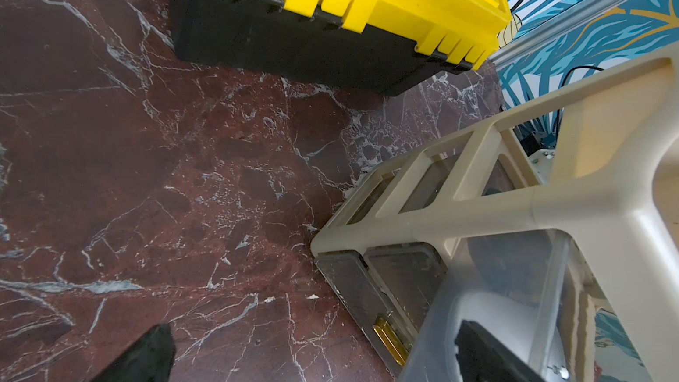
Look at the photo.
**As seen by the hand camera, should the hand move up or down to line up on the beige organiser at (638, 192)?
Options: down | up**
up

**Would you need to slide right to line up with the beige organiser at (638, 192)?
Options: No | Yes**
Yes

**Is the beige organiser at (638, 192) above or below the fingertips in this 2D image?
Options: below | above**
above

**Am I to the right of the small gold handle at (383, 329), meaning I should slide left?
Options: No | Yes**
No

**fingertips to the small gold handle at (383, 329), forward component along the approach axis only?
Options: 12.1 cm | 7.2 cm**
12.1 cm

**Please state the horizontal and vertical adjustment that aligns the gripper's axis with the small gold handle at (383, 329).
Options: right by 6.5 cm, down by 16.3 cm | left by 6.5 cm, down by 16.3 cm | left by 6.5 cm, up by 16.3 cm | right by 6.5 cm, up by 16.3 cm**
right by 6.5 cm, down by 16.3 cm

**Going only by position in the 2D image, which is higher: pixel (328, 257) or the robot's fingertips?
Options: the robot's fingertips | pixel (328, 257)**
pixel (328, 257)

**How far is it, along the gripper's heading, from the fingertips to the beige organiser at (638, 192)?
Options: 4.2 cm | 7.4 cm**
4.2 cm

